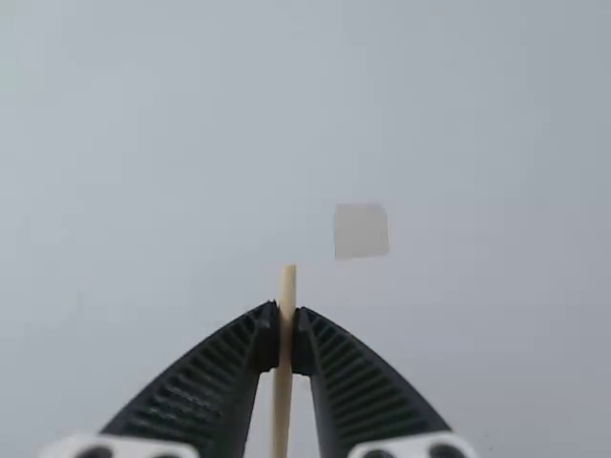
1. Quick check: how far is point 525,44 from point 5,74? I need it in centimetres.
56.3 cm
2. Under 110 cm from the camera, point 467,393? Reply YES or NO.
YES
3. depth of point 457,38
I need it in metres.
0.444 m
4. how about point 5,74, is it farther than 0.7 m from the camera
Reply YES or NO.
NO
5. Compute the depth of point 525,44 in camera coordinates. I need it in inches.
17.1 in
